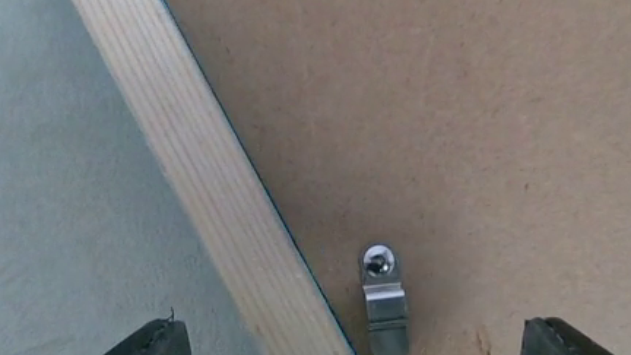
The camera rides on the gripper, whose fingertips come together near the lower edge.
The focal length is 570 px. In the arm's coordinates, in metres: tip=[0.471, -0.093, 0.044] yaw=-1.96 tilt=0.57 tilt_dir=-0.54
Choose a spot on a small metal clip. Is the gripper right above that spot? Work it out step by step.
Small metal clip: at (383, 310)
Spot straight below the gripper: (350, 342)
Gap right in the image ≈ 0.007 m
Gap up in the image ≈ 0.004 m
Image right, in the arm's axes = (cos(yaw), sin(yaw)) = (cos(-1.96), sin(-1.96)) = (-0.379, -0.925)
Image up, in the arm's axes = (-sin(yaw), cos(yaw)) = (0.925, -0.379)
Move = gap right × image right + gap up × image up = 0.007 × (-0.379, -0.925) + 0.004 × (0.925, -0.379) = (0.001, -0.008) m
Target = tip + move = (0.471, -0.093) + (0.001, -0.008) = (0.472, -0.101) m
Distance to move = √(0.001² + (-0.008)²) = 0.008 m
Lined up (within 0.02 m)? 0.008 < 0.02, so yes
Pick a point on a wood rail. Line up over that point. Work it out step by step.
Wood rail: at (157, 105)
Spot straight below the gripper: (350, 342)
Gap right in the image ≈ -0.035 m
Gap up in the image ≈ 0.044 m
Image right, in the arm's axes = (cos(yaw), sin(yaw)) = (cos(-1.96), sin(-1.96)) = (-0.379, -0.925)
Image up, in the arm's axes = (-sin(yaw), cos(yaw)) = (0.925, -0.379)
Move = gap right × image right + gap up × image up = -0.035 × (-0.379, -0.925) + 0.044 × (0.925, -0.379) = (0.054, 0.016) m
Target = tip + move = (0.471, -0.093) + (0.054, 0.016) = (0.525, -0.077) m
Distance to move = √(0.054² + 0.016²) = 0.056 m
Lined up to begin with (within 0.02 m)? 0.056 ≥ 0.02, so no
